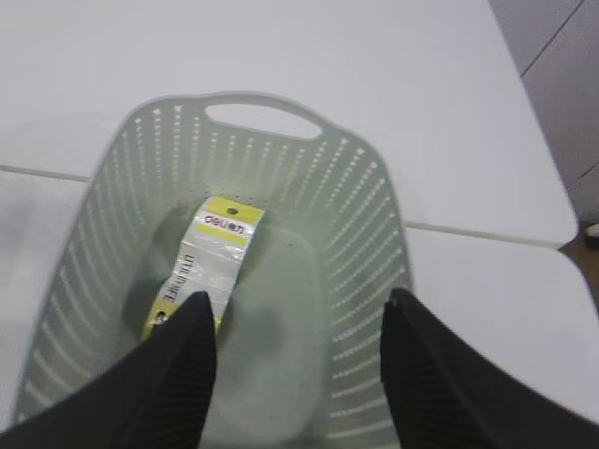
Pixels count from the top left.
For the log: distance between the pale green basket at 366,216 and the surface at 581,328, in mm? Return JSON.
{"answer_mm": 215}
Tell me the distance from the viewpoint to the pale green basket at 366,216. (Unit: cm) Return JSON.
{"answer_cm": 26.3}
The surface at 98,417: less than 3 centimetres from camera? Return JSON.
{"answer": false}
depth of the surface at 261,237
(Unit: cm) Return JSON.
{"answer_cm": 31.8}
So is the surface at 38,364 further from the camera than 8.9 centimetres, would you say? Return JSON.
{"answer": true}
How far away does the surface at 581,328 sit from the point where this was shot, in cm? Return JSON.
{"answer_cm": 35.2}
